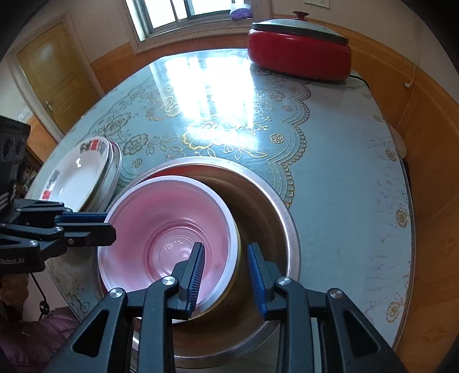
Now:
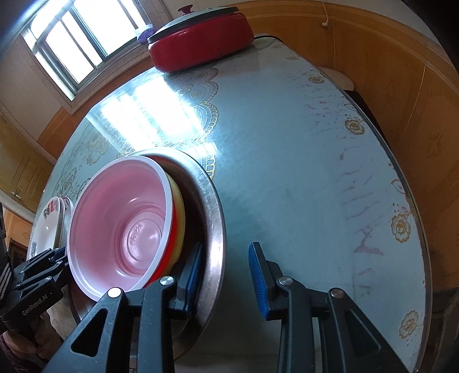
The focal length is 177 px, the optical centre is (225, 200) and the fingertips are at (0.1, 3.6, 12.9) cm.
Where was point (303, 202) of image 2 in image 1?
[345, 263]
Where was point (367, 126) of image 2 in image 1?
[409, 222]
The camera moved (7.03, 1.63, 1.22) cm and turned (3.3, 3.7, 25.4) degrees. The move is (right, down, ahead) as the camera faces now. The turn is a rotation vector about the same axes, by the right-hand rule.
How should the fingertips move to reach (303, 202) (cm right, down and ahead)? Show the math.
In image 1: (345, 263)
Lens distortion: too large to triangulate
Depth ≈ 13.9 cm
Right of the camera ≈ 6.5 cm
Down from the camera ≈ 0.2 cm
From the fingertips = (right, down, depth) − fingertips = (6.5, 0.2, 13.9) − (0.1, 3.6, 12.9) = (6.4, -3.4, 1.0) cm
Is that point where the fingertips would close? no
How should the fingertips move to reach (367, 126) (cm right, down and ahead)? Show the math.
In image 1: (409, 222)
Lens distortion: too large to triangulate
Depth ≈ 15.0 cm
Right of the camera ≈ 17.4 cm
Down from the camera ≈ -9.0 cm
From the fingertips = (right, down, depth) − fingertips = (17.4, -9.0, 15.0) − (0.1, 3.6, 12.9) = (17.3, -12.6, 2.1) cm
Is that point where the fingertips would close? no
